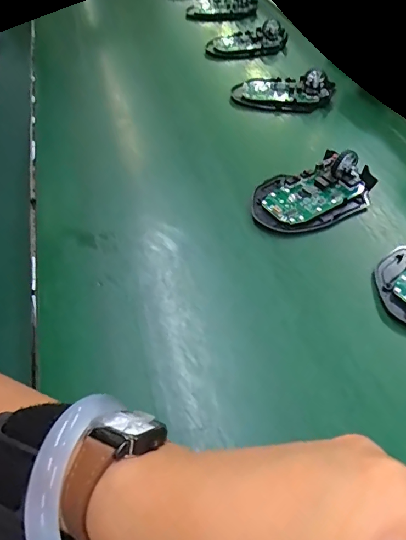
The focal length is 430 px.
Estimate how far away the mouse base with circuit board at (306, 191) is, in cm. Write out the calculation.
Edge pixels: (256, 223), (368, 167)
Actual size ≈ 10.7 cm
Apparent size = √((368 - 256)² + (223 - 167)²) = 125 px
Depth = focal length × actual size / apparent size = 430 × 10.7 / 125 = 36.8 cm
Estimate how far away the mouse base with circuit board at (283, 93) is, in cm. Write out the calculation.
Edge pixels: (233, 102), (335, 85)
Actual size ≈ 11.7 cm
Apparent size = √((335 - 233)² + (102 - 85)²) = 103 px
Depth = focal length × actual size / apparent size = 430 × 11.7 / 103 = 48.8 cm
